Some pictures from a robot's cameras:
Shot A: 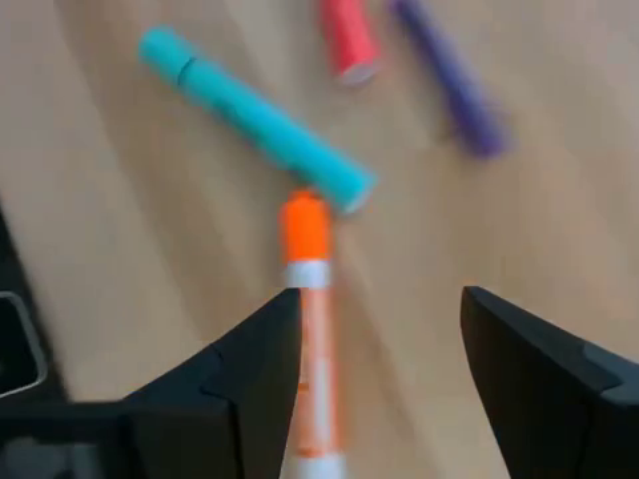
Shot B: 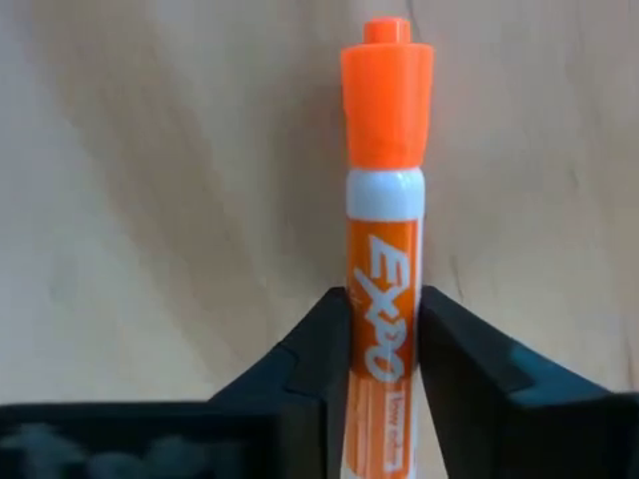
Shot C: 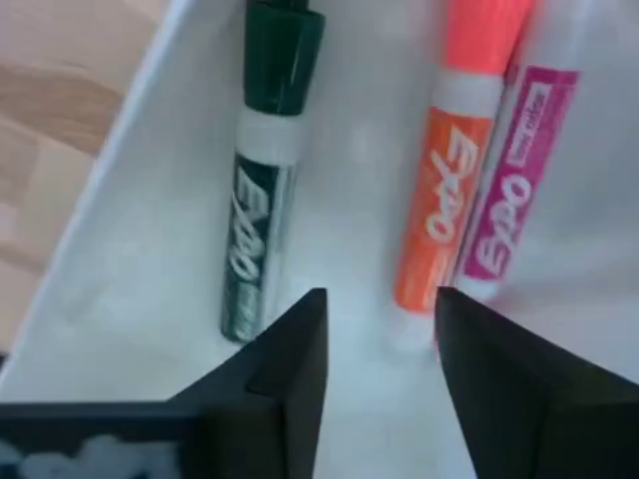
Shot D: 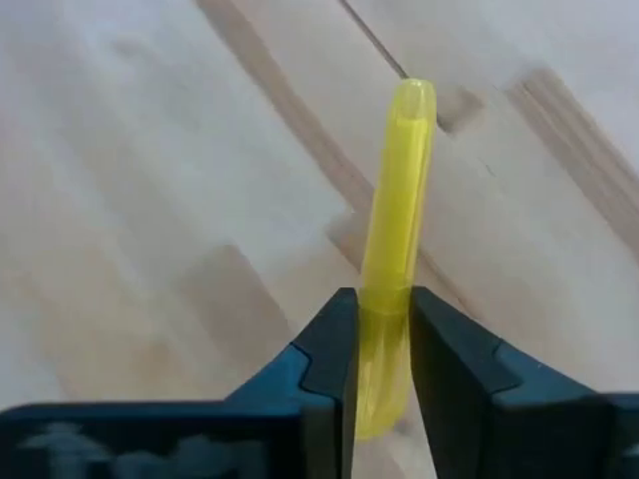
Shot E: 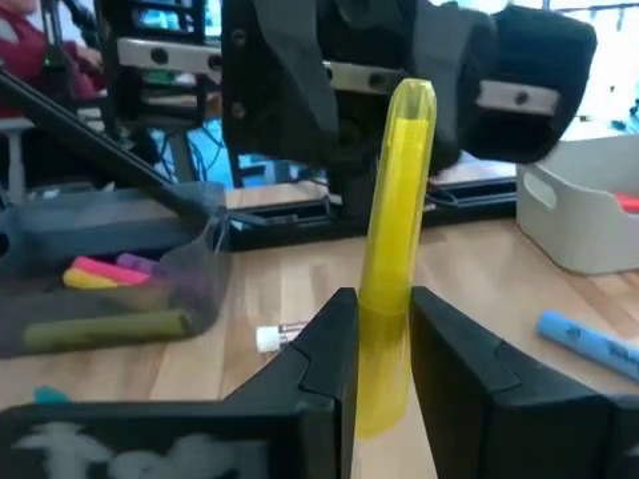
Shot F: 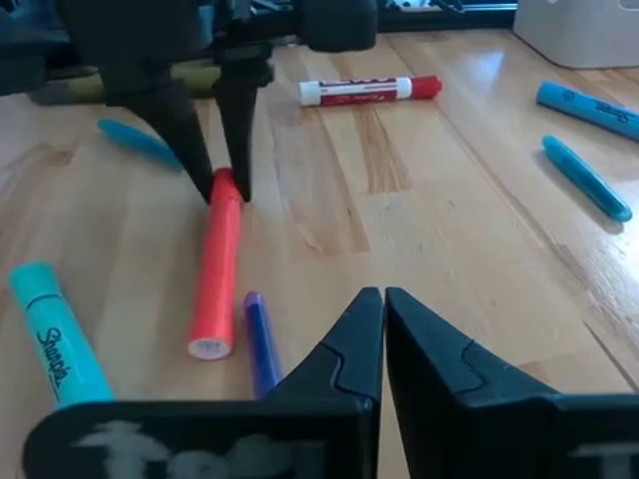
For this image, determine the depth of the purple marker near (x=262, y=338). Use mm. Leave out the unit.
193
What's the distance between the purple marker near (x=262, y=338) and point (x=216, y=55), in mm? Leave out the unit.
143
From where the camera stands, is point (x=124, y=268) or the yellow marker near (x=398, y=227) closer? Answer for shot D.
yellow marker near (x=398, y=227)
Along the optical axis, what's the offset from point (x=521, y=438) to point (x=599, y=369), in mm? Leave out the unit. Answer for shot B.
69
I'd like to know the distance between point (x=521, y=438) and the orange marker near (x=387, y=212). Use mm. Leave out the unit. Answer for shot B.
47
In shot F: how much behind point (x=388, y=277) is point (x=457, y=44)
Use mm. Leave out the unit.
236
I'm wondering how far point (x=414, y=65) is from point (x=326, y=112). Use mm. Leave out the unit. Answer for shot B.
31
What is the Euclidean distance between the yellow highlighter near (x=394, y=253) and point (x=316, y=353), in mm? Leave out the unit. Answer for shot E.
36
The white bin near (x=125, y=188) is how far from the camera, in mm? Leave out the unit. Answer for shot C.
139
